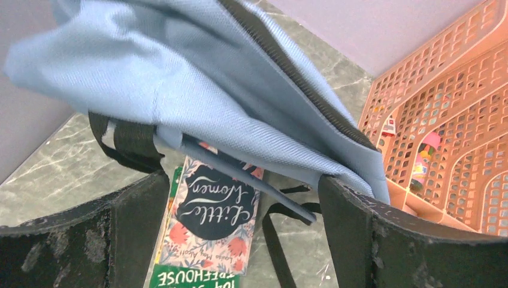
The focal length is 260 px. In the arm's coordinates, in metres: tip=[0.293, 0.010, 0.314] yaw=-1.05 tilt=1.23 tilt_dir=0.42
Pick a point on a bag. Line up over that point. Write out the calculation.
Bag: at (189, 68)
Spot straight below the gripper: (200, 210)
Error right in the image ≈ -0.036 m
Error up in the image ≈ 0.044 m
Image right, in the arm's axes = (cos(yaw), sin(yaw)) = (cos(-1.05), sin(-1.05)) = (0.498, -0.867)
Image up, in the arm's axes = (-sin(yaw), cos(yaw)) = (0.867, 0.498)
Move = error right * image right + error up * image up = -0.036 * (0.498, -0.867) + 0.044 * (0.867, 0.498) = (0.020, 0.053) m
Target = tip + move = (0.293, 0.010) + (0.020, 0.053) = (0.313, 0.063) m
Distance to move = sqrt(0.020^2 + 0.053^2) = 0.057 m
Lined up before the move (within 0.02 m)? 0.057 >= 0.02, so no
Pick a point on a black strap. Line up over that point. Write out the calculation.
Black strap: at (136, 155)
Spot straight below the gripper: (200, 210)
Error right in the image ≈ -0.059 m
Error up in the image ≈ 0.007 m
Image right, in the arm's axes = (cos(yaw), sin(yaw)) = (cos(-1.05), sin(-1.05)) = (0.498, -0.867)
Image up, in the arm's axes = (-sin(yaw), cos(yaw)) = (0.867, 0.498)
Move = error right * image right + error up * image up = -0.059 * (0.498, -0.867) + 0.007 * (0.867, 0.498) = (-0.023, 0.055) m
Target = tip + move = (0.293, 0.010) + (-0.023, 0.055) = (0.270, 0.065) m
Distance to move = sqrt((-0.023)^2 + 0.055^2) = 0.060 m
Lined up before the move (within 0.02 m)? 0.060 >= 0.02, so no
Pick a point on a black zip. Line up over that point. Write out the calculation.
Black zip: at (251, 23)
Spot straight below the gripper: (200, 210)
Error right in the image ≈ -0.013 m (measured in the arm's xy plane; from this camera angle, the point appears right of the landing spot)
Error up in the image ≈ 0.052 m
Image right, in the arm's axes = (cos(yaw), sin(yaw)) = (cos(-1.05), sin(-1.05)) = (0.498, -0.867)
Image up, in the arm's axes = (-sin(yaw), cos(yaw)) = (0.867, 0.498)
Move = error right * image right + error up * image up = -0.013 * (0.498, -0.867) + 0.052 * (0.867, 0.498) = (0.039, 0.037) m
Target = tip + move = (0.293, 0.010) + (0.039, 0.037) = (0.332, 0.047) m
Distance to move = sqrt(0.039^2 + 0.037^2) = 0.054 m
Lined up before the move (within 0.02 m)? 0.054 >= 0.02, so no
